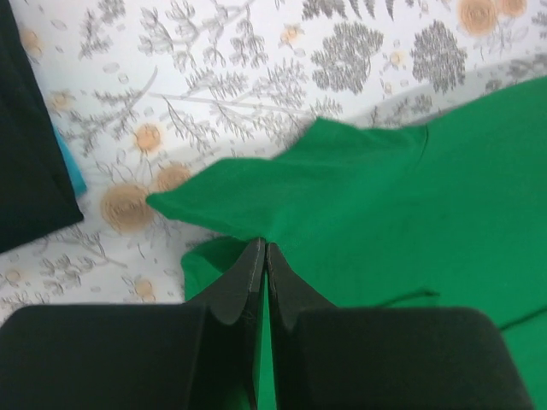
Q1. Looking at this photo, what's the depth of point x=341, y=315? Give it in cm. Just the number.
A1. 3.3

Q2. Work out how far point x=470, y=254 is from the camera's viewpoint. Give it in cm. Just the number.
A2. 32.0

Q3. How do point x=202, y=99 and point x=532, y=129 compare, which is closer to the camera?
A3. point x=202, y=99

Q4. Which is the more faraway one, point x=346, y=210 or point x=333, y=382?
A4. point x=346, y=210

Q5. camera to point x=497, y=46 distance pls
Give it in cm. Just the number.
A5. 31.6

